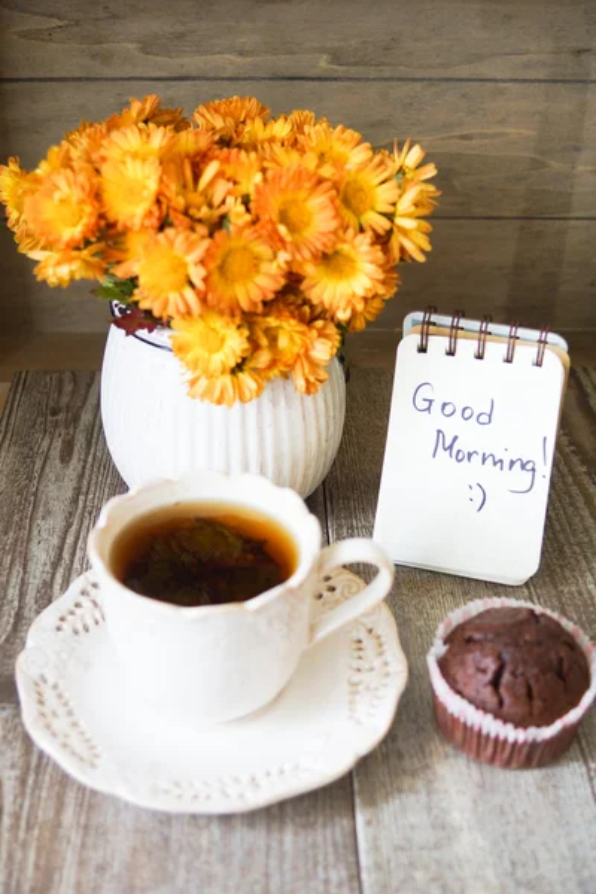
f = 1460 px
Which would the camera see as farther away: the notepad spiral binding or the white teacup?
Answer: the notepad spiral binding
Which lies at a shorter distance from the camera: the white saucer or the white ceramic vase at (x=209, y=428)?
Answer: the white saucer
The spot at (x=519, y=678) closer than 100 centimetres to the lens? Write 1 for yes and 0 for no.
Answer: 1
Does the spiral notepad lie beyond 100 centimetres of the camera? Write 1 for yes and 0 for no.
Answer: 0
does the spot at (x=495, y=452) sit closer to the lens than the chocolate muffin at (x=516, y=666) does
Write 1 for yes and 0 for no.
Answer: 0
